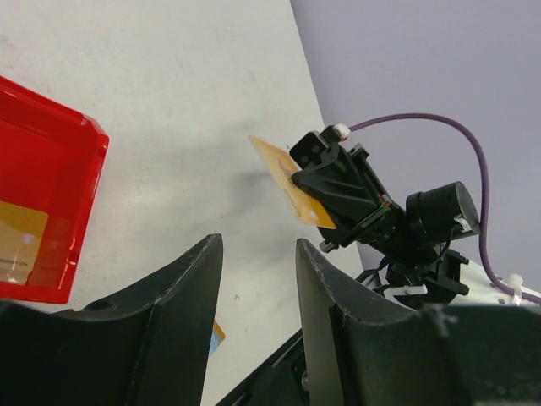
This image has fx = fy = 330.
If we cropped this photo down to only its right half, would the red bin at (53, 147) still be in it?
no
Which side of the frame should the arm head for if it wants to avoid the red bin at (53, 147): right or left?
right
